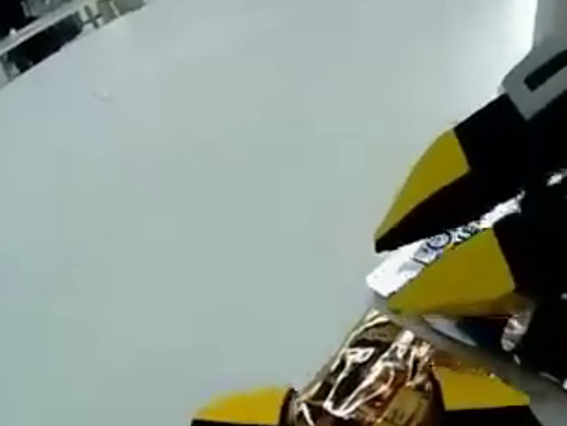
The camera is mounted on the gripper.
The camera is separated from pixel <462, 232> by 0.172m.
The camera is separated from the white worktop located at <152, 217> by 0.241m.
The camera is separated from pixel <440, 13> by 0.409m.
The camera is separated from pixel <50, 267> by 0.231m.
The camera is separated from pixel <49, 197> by 0.295m.
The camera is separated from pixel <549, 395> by 0.110m.
